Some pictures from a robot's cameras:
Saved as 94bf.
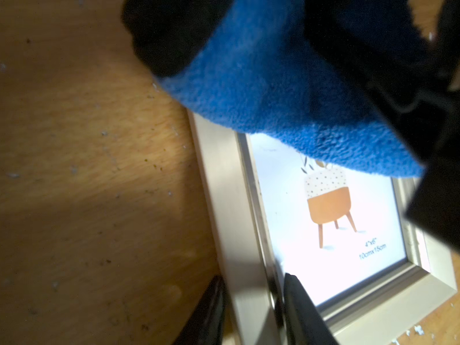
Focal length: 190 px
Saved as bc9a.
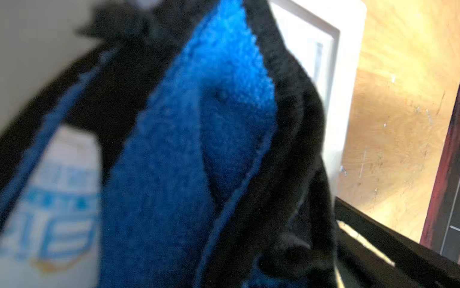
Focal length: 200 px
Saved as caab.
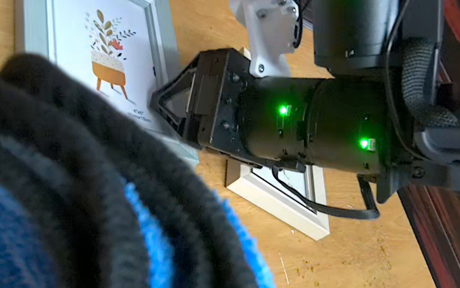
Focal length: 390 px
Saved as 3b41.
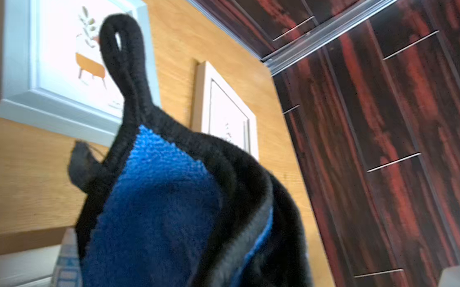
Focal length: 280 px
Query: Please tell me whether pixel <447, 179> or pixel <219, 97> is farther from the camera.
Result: pixel <447, 179>
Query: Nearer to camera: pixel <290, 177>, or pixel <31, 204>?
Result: pixel <31, 204>
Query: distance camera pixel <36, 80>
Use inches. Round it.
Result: around 9in
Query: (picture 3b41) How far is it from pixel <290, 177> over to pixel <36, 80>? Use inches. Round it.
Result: around 22in
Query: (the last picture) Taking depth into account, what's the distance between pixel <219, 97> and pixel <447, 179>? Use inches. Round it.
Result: around 21in
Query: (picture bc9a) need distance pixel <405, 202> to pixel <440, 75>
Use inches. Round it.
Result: around 8in
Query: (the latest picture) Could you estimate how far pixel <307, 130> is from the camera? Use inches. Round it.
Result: around 30in
